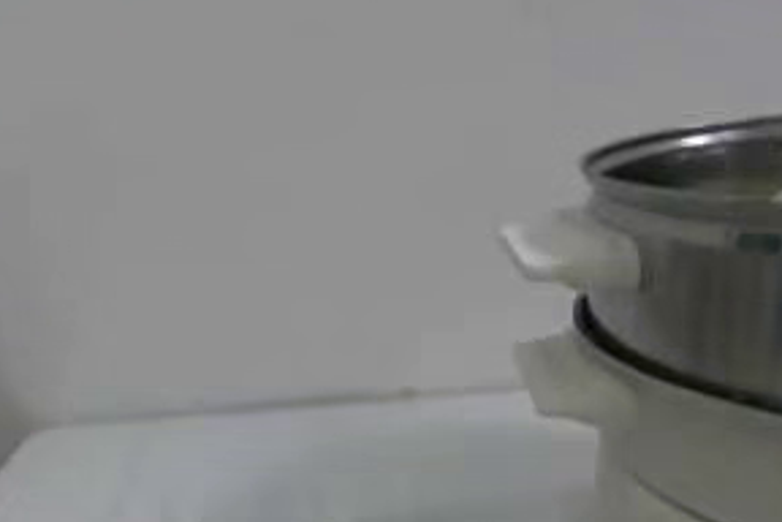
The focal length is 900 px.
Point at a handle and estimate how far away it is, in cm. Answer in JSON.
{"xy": [571, 251], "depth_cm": 36.4}
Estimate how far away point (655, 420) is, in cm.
35.7
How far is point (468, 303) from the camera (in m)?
0.721
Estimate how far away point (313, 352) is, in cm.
73.8
